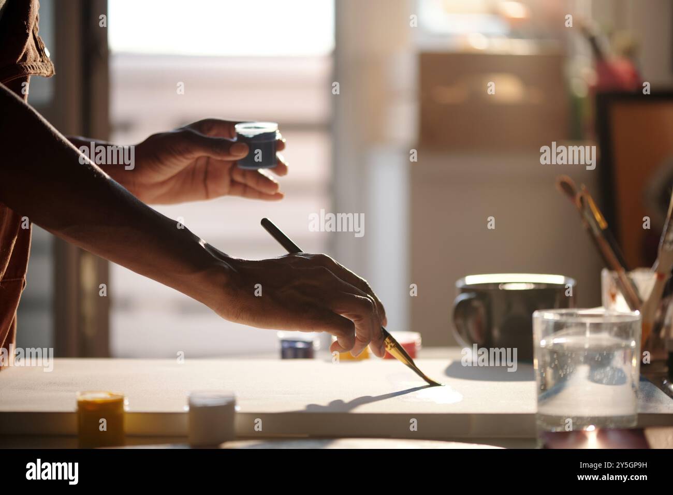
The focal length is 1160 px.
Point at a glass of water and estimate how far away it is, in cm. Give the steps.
Pixel: (587, 368)
Endpoints: (585, 429), (587, 309)
Apparent size = sqrt((587 - 585)^2 + (429 - 309)^2) = 120 px
Actual size: about 8.7 cm
Distance = focal length * actual size / apparent size = 1160 * 8.7 / 120 = 84.1 cm
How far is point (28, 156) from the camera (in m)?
0.82
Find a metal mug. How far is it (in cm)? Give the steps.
Pixel: (507, 308)
Endpoints: (454, 324), (574, 288)
Apparent size = sqrt((574 - 454)^2 + (324 - 288)^2) = 125 px
Actual size: about 11.5 cm
Distance = focal length * actual size / apparent size = 1160 * 11.5 / 125 = 106.7 cm
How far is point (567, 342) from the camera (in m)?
0.85
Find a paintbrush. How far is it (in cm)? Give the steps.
Pixel: (386, 335)
Endpoints: (262, 218), (440, 385)
Apparent size = sqrt((440 - 262)^2 + (385 - 218)^2) = 244 px
Actual size: about 20.0 cm
Distance = focal length * actual size / apparent size = 1160 * 20.0 / 244 = 95.1 cm
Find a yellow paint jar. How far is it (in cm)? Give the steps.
Pixel: (100, 419)
Endpoints: (100, 447), (101, 391)
Apparent size = sqrt((101 - 100)^2 + (447 - 391)^2) = 56 px
Actual size: about 3.9 cm
Distance = focal length * actual size / apparent size = 1160 * 3.9 / 56 = 80.8 cm
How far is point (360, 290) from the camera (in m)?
0.91
